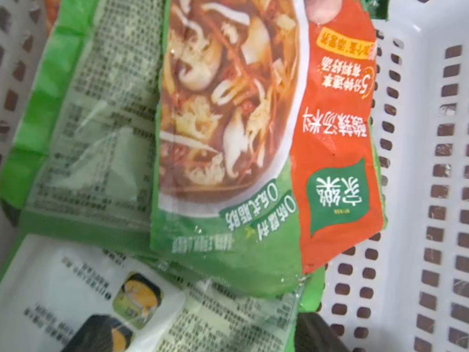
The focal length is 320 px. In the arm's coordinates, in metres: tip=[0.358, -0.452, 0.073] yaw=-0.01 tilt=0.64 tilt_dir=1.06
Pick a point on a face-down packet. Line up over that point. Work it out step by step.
Face-down packet: at (157, 336)
Going straight down, the gripper lands at: (173, 288)
Offset right in the picture ≈ -0.007 m
Offset up in the picture ≈ -0.016 m
Picture right, in the arm's axes = (cos(yaw), sin(yaw)) = (cos(-0.01), sin(-0.01)) = (1.000, -0.010)
Picture up, in the arm's axes = (-sin(yaw), cos(yaw)) = (0.010, 1.000)
Move = offset right * picture right + offset up * picture up = -0.007 * (1.000, -0.010) + (-0.016) * (0.010, 1.000) = (-0.007, -0.016) m
New position = tip + move = (0.358, -0.452) + (-0.007, -0.016) = (0.351, -0.468) m
Length of the move = sqrt((-0.007)^2 + (-0.016)^2) = 0.017 m
Already lined up (within 0.02 m)? 0.017 < 0.02, so yes
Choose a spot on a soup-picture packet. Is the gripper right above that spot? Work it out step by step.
Soup-picture packet: at (241, 84)
Going straight down, the gripper lands at: (173, 288)
Offset right in the picture ≈ 0.021 m
Offset up in the picture ≈ 0.074 m
Picture right, in the arm's axes = (cos(yaw), sin(yaw)) = (cos(-0.01), sin(-0.01)) = (1.000, -0.010)
Picture up, in the arm's axes = (-sin(yaw), cos(yaw)) = (0.010, 1.000)
Move = offset right * picture right + offset up * picture up = 0.021 * (1.000, -0.010) + 0.074 * (0.010, 1.000) = (0.022, 0.074) m
New position = tip + move = (0.358, -0.452) + (0.022, 0.074) = (0.380, -0.378) m
Length of the move = sqrt(0.022^2 + 0.074^2) = 0.077 m
Lined up (within 0.02 m)? 0.077 >= 0.02, so no
